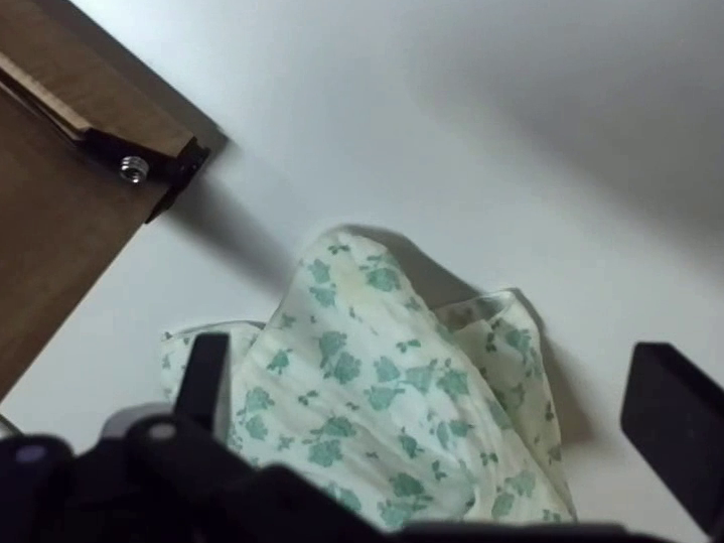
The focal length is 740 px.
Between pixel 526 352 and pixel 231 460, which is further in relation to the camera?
pixel 526 352

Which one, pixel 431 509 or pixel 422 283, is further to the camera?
pixel 422 283

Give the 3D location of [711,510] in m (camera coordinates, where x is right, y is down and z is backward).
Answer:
(0.061, 0.042, -0.135)

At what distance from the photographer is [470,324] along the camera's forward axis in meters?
0.351

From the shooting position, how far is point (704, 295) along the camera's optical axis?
14.38 inches

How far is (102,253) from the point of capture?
26.8cm

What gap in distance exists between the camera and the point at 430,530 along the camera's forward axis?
3.81 inches

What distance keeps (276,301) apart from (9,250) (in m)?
0.142

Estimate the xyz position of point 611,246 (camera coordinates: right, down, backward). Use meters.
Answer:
(0.114, -0.012, -0.354)

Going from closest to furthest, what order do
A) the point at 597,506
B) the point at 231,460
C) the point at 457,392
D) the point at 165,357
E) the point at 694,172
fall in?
the point at 231,460 → the point at 457,392 → the point at 694,172 → the point at 165,357 → the point at 597,506

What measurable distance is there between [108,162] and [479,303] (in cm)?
18.2

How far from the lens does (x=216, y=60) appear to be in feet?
1.028

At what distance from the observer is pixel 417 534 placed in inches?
3.75

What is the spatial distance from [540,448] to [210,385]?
9.72 inches

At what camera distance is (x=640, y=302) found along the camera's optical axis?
36.6cm

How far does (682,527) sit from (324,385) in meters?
0.228

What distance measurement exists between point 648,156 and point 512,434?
13.7 centimetres

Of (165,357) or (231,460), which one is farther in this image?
(165,357)

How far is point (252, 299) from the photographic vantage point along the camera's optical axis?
359 millimetres

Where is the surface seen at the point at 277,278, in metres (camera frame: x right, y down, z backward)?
(-0.041, 0.003, -0.355)

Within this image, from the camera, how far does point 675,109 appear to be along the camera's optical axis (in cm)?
32.9

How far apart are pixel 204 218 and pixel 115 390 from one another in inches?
4.30

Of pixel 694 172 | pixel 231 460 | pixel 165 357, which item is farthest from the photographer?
pixel 165 357
